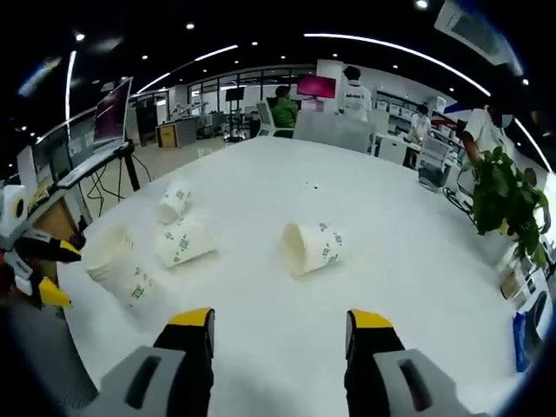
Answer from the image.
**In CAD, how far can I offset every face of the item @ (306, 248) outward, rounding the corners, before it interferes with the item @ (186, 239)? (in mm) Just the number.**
97

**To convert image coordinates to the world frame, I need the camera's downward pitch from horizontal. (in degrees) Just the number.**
33

